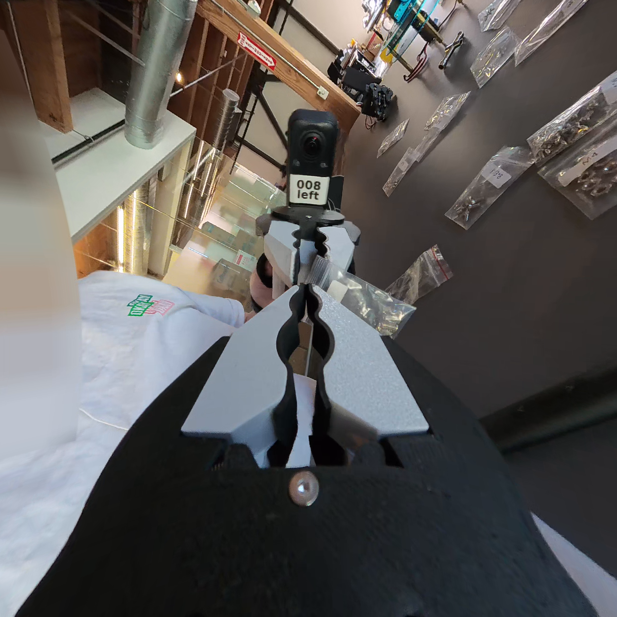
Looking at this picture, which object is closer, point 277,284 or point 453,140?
point 277,284

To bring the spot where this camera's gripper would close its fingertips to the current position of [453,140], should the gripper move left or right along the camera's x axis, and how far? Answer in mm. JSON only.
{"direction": "right", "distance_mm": 155}

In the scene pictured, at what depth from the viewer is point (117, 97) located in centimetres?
323.4

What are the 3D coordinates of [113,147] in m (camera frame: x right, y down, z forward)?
(-2.162, -1.785, 2.867)

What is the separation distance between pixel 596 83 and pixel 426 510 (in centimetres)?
26.4

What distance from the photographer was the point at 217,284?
280.3 cm

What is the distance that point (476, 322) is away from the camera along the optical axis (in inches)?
6.43

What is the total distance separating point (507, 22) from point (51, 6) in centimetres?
333.3

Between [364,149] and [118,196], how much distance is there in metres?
2.991

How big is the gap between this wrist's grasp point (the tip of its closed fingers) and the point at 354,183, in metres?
0.442

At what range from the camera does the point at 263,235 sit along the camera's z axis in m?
0.198

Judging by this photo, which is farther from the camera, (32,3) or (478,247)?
(32,3)

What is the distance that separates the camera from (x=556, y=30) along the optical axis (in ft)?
0.693

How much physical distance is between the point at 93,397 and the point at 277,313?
25.5cm

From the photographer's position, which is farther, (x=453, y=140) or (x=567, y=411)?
(x=453, y=140)

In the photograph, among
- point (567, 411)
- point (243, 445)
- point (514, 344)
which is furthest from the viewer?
point (514, 344)

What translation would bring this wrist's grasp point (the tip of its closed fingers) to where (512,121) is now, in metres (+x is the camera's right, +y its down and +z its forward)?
(0.167, -0.139, 0.057)

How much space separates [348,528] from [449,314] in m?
0.171

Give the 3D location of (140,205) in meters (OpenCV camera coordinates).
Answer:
(-2.440, -1.498, 3.754)

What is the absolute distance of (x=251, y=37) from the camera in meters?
2.847

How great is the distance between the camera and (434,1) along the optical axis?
390mm

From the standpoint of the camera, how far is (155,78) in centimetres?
255.9

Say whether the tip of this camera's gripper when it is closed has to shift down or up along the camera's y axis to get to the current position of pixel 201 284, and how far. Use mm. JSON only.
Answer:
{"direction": "up", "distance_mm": 233}

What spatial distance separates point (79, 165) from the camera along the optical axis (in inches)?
100.12

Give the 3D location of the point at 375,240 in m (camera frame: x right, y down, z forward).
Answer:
(0.086, -0.088, 0.334)

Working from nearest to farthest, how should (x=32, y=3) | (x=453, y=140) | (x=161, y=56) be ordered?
(x=453, y=140) → (x=32, y=3) → (x=161, y=56)

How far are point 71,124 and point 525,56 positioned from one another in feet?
12.639
